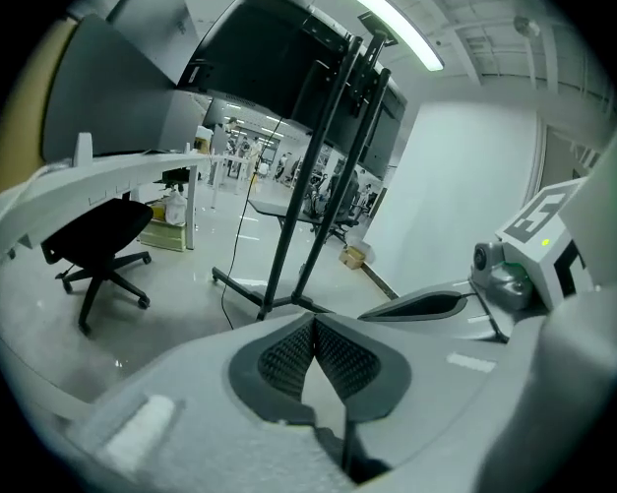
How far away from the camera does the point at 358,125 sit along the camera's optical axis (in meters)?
0.578

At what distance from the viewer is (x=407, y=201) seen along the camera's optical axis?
4.655 feet

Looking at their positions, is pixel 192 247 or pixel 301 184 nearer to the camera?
pixel 301 184

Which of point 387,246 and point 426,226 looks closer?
point 426,226

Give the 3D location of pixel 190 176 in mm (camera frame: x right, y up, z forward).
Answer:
(-799, 466, 797)

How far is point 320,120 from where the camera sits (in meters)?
0.431

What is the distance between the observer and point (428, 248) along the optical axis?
1192 mm

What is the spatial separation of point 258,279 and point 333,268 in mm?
867

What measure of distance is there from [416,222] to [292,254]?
1.360m

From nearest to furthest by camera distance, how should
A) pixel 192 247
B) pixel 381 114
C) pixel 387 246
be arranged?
pixel 381 114
pixel 192 247
pixel 387 246

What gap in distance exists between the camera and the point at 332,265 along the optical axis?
1711 millimetres

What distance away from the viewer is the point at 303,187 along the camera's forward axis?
0.532m

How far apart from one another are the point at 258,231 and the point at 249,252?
0.522 metres

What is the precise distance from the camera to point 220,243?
4.280ft

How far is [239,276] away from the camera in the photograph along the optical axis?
3.441ft

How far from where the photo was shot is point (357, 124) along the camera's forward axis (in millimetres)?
572

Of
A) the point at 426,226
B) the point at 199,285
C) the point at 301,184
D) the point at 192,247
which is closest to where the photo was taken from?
the point at 301,184

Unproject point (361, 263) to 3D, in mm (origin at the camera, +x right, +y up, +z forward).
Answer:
(688, -220, 1858)

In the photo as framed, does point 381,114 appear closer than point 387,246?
Yes

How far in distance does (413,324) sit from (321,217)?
730mm

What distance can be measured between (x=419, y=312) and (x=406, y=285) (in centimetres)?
158.2

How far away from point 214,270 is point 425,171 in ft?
6.939

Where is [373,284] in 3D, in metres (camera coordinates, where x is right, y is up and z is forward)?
(0.759, -0.454, 1.634)
